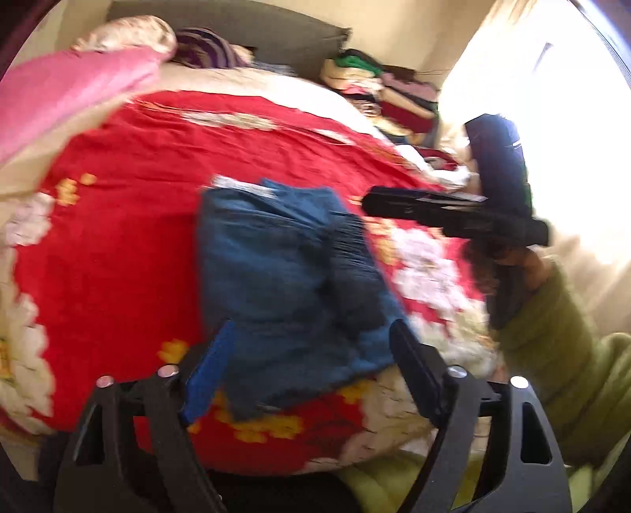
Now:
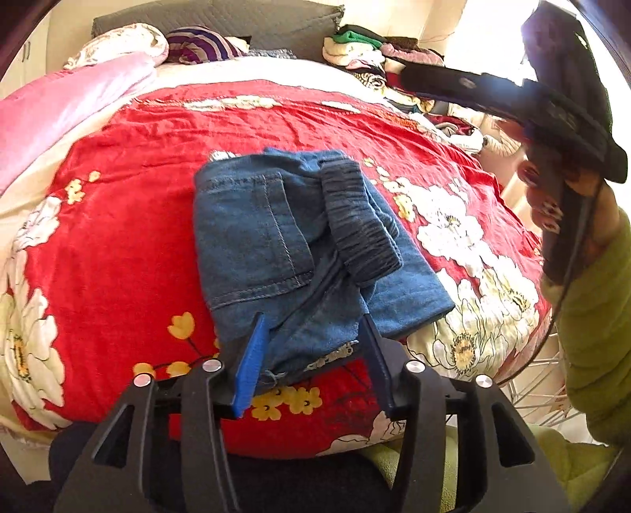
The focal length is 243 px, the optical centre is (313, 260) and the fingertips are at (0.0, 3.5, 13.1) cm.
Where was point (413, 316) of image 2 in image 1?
[384, 357]
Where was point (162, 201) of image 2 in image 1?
[157, 220]
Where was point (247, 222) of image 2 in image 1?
[258, 262]
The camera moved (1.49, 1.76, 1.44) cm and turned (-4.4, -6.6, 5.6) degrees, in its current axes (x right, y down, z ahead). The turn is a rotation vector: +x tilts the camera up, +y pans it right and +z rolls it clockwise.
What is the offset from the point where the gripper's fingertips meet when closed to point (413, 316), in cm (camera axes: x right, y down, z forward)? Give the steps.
Match in image 1: (384, 357)
Lens distortion: too large to triangulate
Estimated depth ≈ 17.5 cm
Right of the camera ≈ 7.8 cm
Down from the camera ≈ 4.4 cm
Offset = (right, down, depth) − fingertips = (7.8, 4.4, 17.5) − (0.0, 3.5, 13.1) = (7.8, 0.9, 4.4) cm
Between the fingers? no
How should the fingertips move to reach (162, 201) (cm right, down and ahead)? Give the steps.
Match in image 1: (157, 220)
Lens distortion: noticeable, but triangulation still works here
Without the rotation = (157, 220) rotated by (4.4, 6.6, -5.6) degrees = (188, 217)
Disparity in x = 188 − 162 = 26 px
Pixels from centre = 188 − 313 = -125 px
Depth = (focal length × move right − pixels from centre × move ahead) / disparity = (243 × 1.49 − (-125) × 1.44) / 26 = (362.07 − (-180)) / 26 = 542.07 / 26 = 20.8 cm
Right of the camera ≈ -15.5 cm
Down from the camera ≈ -6.1 cm
Offset = (right, down, depth) − fingertips = (-15.5, -6.1, 20.8) − (0.0, 3.5, 13.1) = (-15.5, -9.6, 7.7) cm
Between the fingers? no
